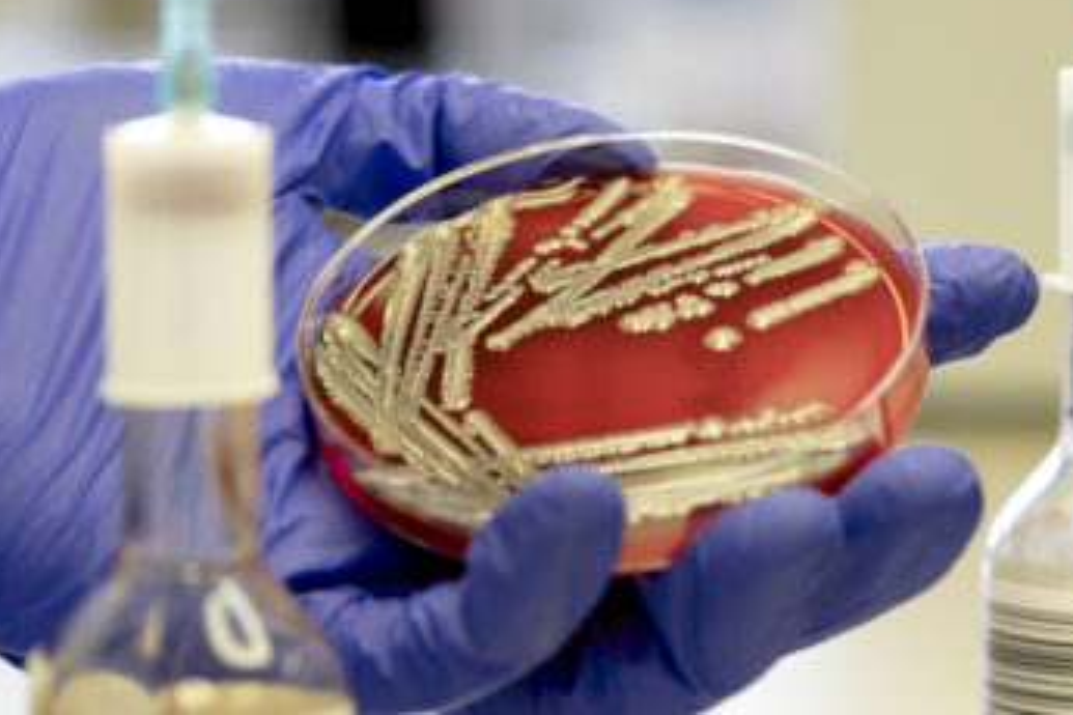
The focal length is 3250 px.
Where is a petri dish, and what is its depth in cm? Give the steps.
Pixel: (617, 337)
Opposite edges: (306, 374), (922, 299)
Size in the image = √((922 − 306)² + (374 − 299)²) = 621 px
Physical size ≈ 9.0 cm
Distance from the camera = focal length × physical size / size in the image = 3250 × 9.0 / 621 = 47.1 cm
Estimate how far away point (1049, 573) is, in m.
0.434
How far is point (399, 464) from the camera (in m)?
0.444
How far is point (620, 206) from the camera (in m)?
0.500
